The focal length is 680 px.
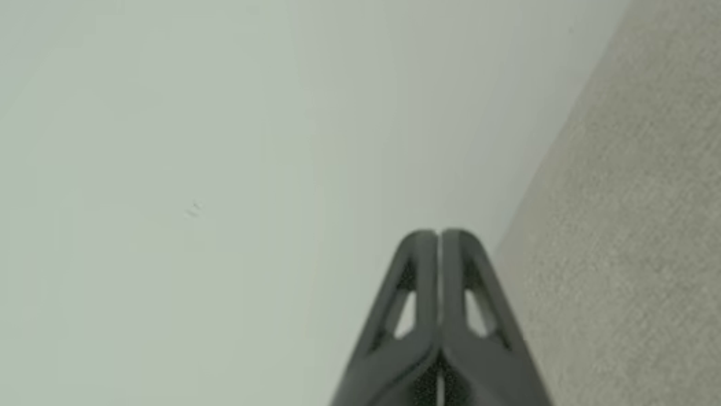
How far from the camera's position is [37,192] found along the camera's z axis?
0.760 metres

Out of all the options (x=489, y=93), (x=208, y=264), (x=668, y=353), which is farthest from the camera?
(x=208, y=264)

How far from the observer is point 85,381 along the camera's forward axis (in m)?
0.925

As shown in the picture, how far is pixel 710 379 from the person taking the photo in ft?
0.700

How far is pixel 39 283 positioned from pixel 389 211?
43.7cm

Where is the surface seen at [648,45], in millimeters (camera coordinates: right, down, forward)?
(155, -86, 346)

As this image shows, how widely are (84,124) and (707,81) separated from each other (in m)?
0.612

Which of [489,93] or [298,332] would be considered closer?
[489,93]

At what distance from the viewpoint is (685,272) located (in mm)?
243

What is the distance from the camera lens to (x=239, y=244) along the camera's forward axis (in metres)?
0.771

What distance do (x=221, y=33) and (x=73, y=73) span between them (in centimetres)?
15.8

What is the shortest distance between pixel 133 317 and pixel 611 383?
69.8 centimetres

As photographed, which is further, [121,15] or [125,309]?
[125,309]

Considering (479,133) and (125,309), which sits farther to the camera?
(125,309)

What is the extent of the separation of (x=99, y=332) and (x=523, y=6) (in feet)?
2.121

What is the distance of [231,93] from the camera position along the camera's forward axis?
671mm

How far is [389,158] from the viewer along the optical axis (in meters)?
0.688

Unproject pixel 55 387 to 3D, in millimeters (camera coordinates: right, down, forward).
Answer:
(-411, 247, 937)

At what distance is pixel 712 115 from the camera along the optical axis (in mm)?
259

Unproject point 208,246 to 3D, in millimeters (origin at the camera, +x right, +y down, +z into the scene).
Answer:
(-173, 46, 776)

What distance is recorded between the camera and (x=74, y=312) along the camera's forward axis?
0.855m

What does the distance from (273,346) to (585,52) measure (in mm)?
513

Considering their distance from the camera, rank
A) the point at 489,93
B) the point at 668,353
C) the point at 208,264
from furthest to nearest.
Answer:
the point at 208,264 > the point at 489,93 > the point at 668,353
